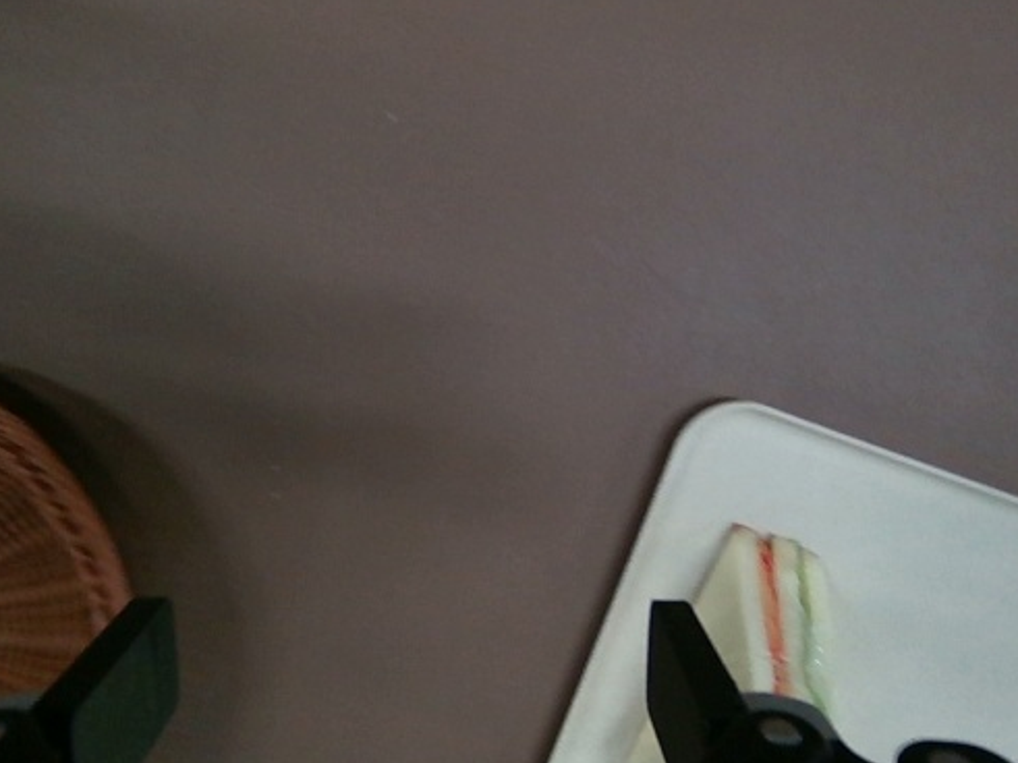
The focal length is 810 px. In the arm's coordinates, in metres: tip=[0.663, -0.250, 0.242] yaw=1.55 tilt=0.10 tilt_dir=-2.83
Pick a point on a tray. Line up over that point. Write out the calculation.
Tray: at (971, 631)
Spot straight below the gripper: (468, 423)
Gap right in the image ≈ 0.252 m
Gap up in the image ≈ -0.108 m
Image right, in the arm's axes = (cos(yaw), sin(yaw)) = (cos(1.55), sin(1.55)) = (0.021, 1.000)
Image up, in the arm's axes = (-sin(yaw), cos(yaw)) = (-1.000, 0.021)
Move = gap right × image right + gap up × image up = 0.252 × (0.021, 1.000) + (-0.108) × (-1.000, 0.021) = (0.113, 0.250) m
Target = tip + move = (0.663, -0.250) + (0.113, 0.250) = (0.776, 0.000) m
Length of the move = √(0.113² + 0.250²) = 0.274 m
Lined up already (within 0.02 m)? 0.274 ≥ 0.02, so no
